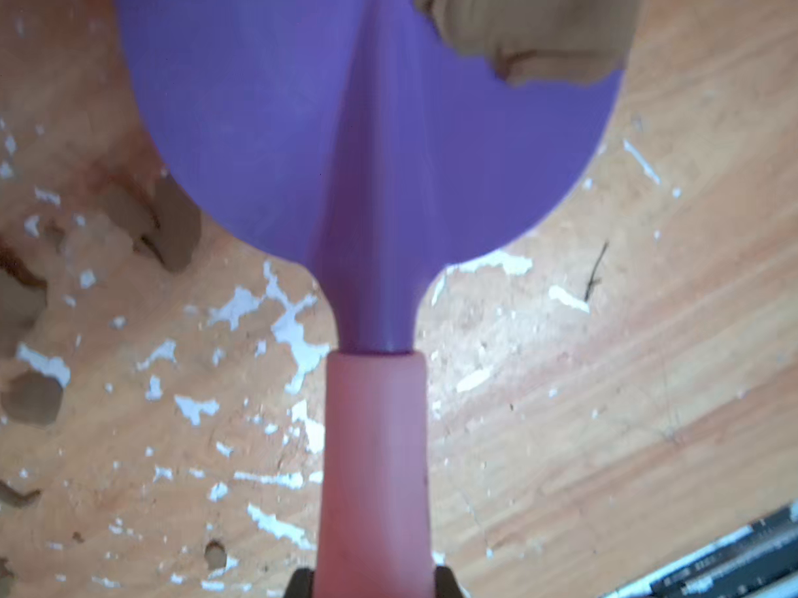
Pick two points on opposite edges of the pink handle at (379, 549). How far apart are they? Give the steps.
Physical span ~ 1.8 cm
Endpoints: (318, 549), (431, 549)
Apparent span = 431 - 318 = 113 px
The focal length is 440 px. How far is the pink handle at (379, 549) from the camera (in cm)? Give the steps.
Distance from the camera = focal length * physical span / apparent span = 440 * 1.8 / 113 = 7.0 cm
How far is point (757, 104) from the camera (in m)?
0.15
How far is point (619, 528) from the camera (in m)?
0.21
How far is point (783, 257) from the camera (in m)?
0.17
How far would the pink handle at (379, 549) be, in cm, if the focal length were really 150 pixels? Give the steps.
Distance from the camera = focal length * physical span / apparent span = 150 * 1.8 / 113 = 2.4 cm
